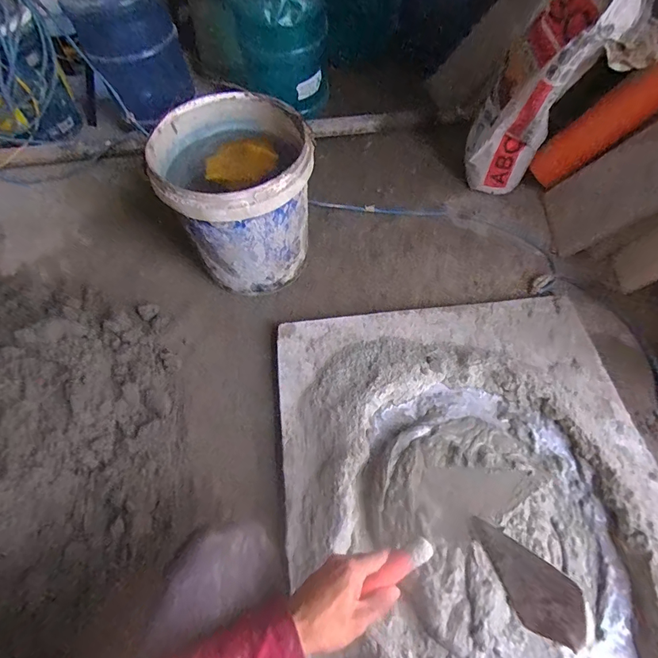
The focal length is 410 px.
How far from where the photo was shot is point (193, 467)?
0.748 meters

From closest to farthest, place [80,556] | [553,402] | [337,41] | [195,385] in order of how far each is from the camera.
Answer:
[80,556] < [553,402] < [195,385] < [337,41]

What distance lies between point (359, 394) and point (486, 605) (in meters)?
0.362

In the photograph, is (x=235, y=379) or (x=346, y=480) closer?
(x=346, y=480)

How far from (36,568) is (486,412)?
0.771 meters

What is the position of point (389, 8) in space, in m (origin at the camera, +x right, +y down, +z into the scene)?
(0.195, -1.030, 1.321)

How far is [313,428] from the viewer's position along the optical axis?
2.467 ft

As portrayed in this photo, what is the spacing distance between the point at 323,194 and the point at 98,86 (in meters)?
0.711

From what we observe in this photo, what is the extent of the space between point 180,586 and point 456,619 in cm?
38.8

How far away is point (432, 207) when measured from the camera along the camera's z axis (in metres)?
1.083

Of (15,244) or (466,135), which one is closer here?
(15,244)

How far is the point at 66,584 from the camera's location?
627 mm

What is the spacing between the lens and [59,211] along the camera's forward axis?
1.014 metres

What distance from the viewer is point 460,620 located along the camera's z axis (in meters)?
0.581

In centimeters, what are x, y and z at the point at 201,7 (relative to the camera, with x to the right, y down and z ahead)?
(-38.6, -97.2, 124.4)

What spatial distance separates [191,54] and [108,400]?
116.9 cm

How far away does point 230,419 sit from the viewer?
0.819 metres

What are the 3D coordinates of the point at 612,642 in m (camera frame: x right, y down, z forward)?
(0.402, 0.444, 0.583)

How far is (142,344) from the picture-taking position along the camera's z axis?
2.802ft

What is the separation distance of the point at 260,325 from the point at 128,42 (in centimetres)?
82.6

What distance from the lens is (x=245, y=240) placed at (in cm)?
77.3

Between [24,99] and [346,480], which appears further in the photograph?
[24,99]

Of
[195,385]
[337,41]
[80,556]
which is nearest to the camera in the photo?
[80,556]
